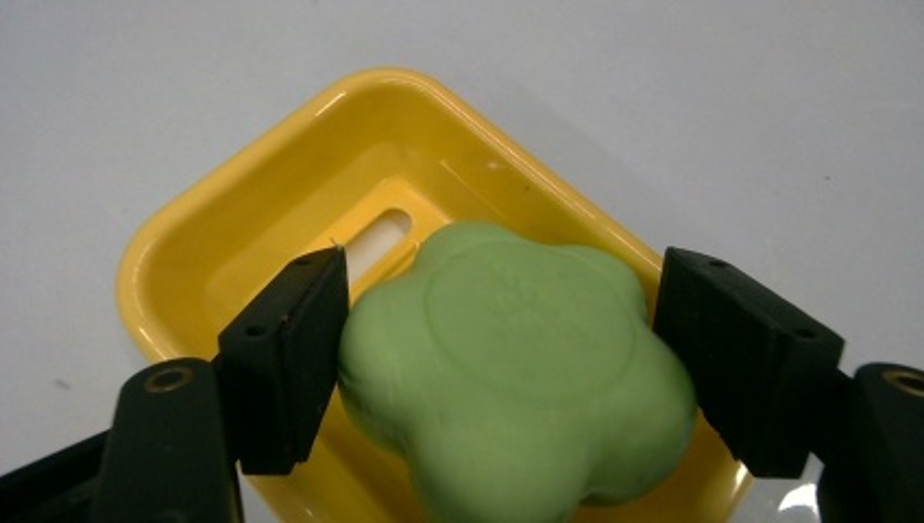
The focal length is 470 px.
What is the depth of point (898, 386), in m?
0.062
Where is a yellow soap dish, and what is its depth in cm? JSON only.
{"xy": [271, 229], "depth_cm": 12.8}
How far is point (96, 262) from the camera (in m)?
0.139
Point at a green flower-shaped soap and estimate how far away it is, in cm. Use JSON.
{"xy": [513, 360], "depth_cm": 7.4}
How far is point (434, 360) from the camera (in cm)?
7.4
